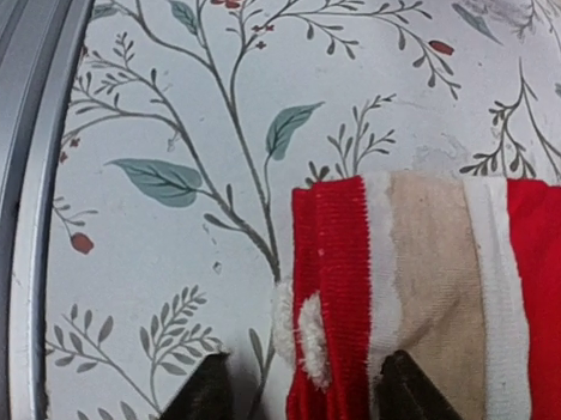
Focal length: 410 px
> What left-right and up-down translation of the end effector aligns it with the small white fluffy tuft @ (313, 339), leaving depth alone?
Right 0.2 centimetres, up 1.2 centimetres
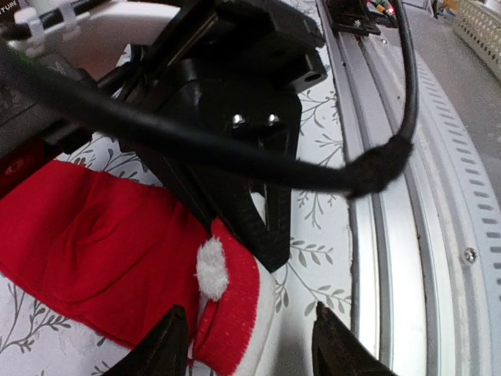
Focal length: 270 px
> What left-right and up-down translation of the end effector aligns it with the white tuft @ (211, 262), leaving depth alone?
Left 1.3 centimetres, up 2.2 centimetres
